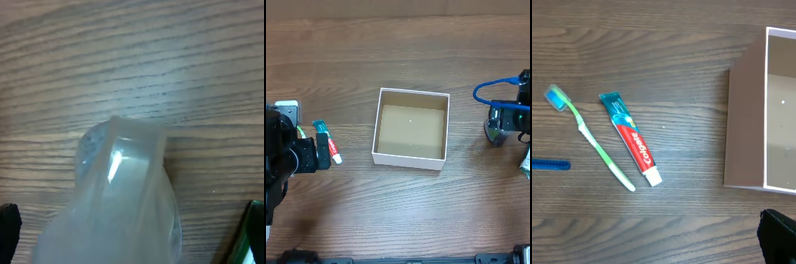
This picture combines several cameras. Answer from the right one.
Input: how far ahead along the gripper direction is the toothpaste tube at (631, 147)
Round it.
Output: about 0.21 metres
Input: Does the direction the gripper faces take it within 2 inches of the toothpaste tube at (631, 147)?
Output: no
